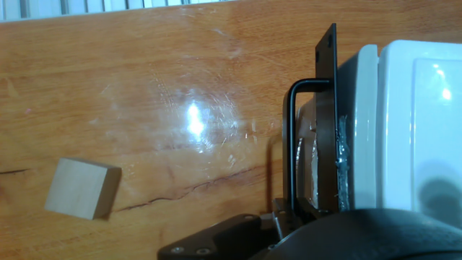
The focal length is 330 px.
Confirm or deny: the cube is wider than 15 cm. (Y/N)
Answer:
N.
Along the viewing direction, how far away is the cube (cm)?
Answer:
Its depth is about 30.7 cm.
